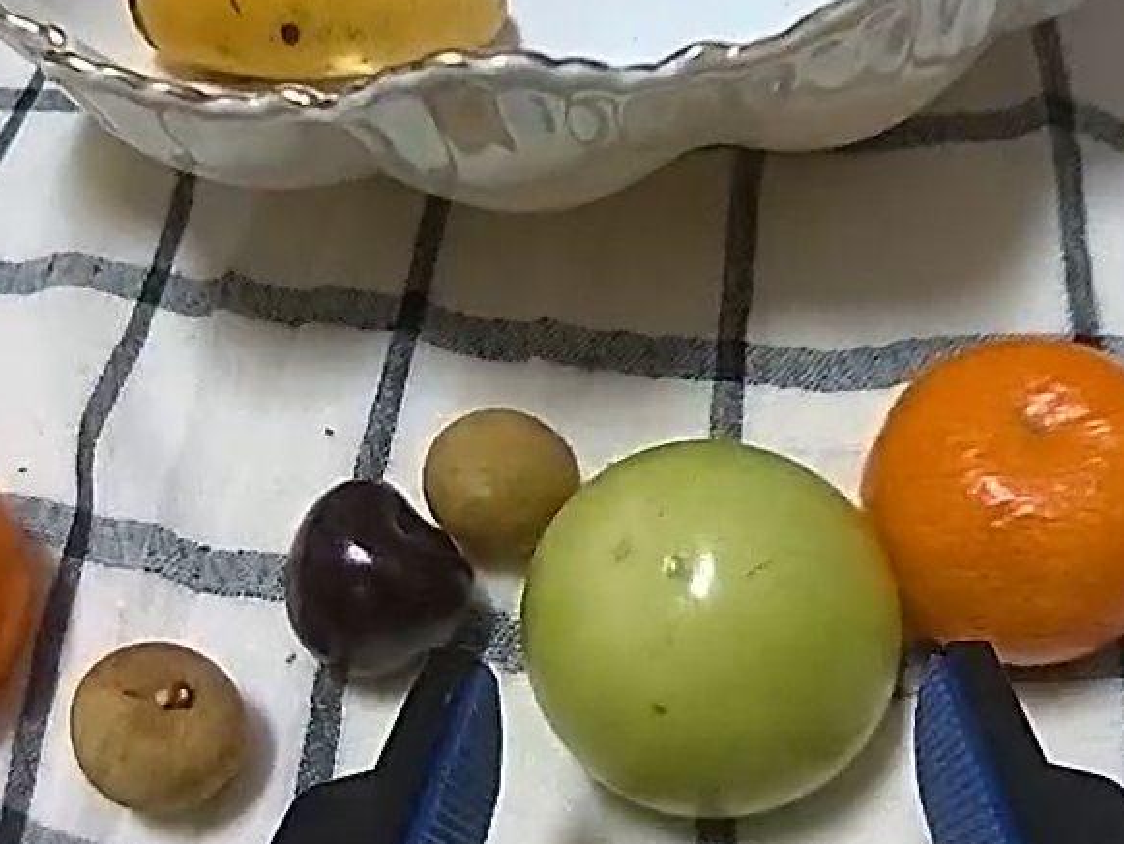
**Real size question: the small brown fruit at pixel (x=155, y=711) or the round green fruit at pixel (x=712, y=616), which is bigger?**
The round green fruit.

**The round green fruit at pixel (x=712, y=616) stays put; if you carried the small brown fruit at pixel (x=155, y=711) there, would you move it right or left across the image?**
Right.

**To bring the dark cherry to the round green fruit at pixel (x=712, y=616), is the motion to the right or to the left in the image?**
Right.

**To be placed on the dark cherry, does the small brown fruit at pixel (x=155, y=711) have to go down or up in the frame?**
Up.

